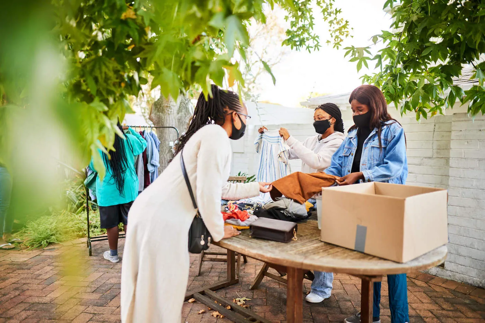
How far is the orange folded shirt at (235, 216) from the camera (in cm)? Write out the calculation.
Edges: (222, 215), (250, 215)
Real span ≈ 18.4 cm
Span in the image = 250 − 222 = 28 px
Focal length ≈ 310 px
Distance from the camera = focal length × real span / span in the image = 310 × 18.4 / 28 = 203.7 cm
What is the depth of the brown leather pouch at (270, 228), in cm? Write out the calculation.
Edges: (249, 226), (296, 233)
Real span ≈ 26.6 cm
Span in the image = √((296 − 249)² + (233 − 226)²) = 48 px
Distance from the camera = focal length × real span / span in the image = 310 × 26.6 / 48 = 171.8 cm
